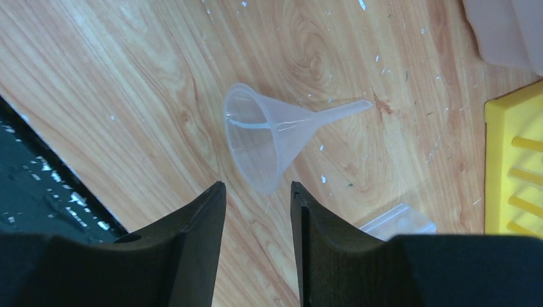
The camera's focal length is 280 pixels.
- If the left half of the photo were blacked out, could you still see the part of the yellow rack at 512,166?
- Yes
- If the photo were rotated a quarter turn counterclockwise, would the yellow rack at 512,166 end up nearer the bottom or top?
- Top
